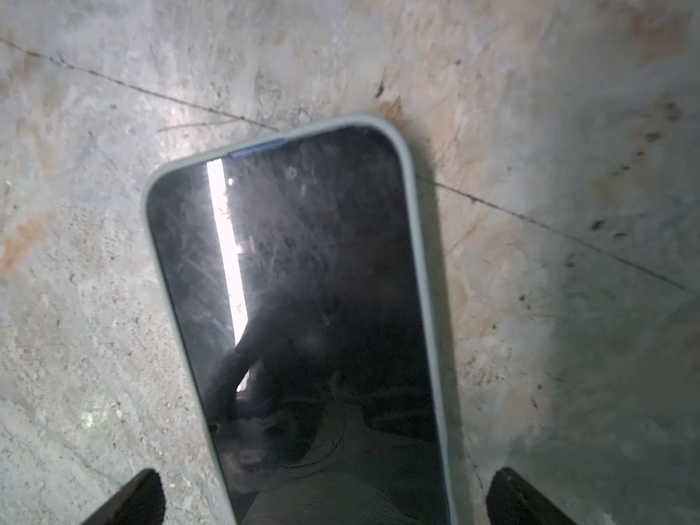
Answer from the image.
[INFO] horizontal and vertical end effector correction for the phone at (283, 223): Left: 9 millimetres / up: 61 millimetres.
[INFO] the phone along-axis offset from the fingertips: 29 millimetres.
